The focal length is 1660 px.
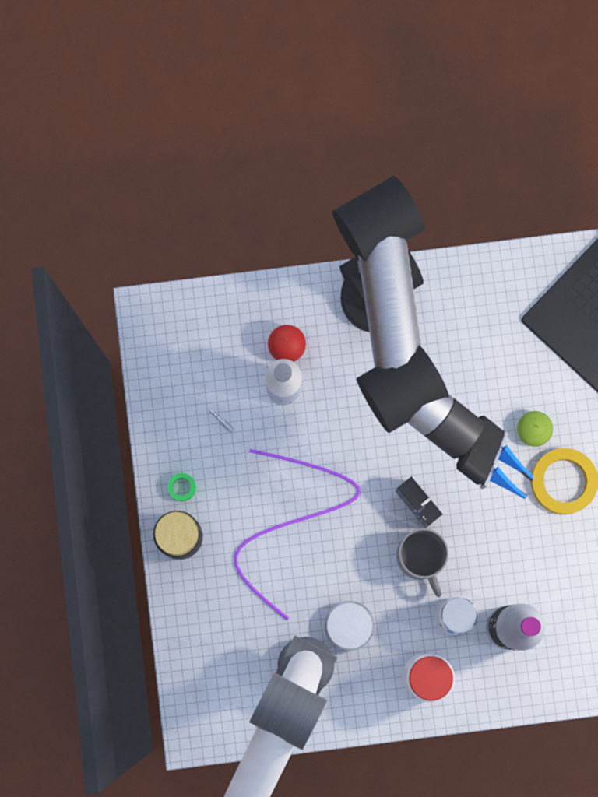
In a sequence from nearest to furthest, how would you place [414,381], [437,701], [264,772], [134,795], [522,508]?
1. [264,772]
2. [414,381]
3. [437,701]
4. [522,508]
5. [134,795]

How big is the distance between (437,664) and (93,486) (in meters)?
0.778

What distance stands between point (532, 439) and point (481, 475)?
0.386 m

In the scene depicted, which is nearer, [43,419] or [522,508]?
[522,508]

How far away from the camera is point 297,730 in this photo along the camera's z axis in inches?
86.33

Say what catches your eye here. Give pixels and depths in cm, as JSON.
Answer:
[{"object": "jar", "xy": [177, 535], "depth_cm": 280.3}]

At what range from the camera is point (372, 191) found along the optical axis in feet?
8.199

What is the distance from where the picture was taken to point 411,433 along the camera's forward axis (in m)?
2.929

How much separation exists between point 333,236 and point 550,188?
0.511 m

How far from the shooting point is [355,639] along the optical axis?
2.843 meters

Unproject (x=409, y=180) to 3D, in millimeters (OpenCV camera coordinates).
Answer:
(256, -503, 3828)

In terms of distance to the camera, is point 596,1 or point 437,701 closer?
point 437,701

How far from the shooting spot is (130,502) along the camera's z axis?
3.724 metres

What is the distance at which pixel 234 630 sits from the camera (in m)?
2.881

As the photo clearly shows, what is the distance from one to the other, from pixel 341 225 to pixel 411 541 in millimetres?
652

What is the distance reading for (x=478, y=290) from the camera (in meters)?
2.965

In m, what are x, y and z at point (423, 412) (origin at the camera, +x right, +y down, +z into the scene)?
(0.186, 0.022, 2.492)

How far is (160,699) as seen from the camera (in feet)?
9.397
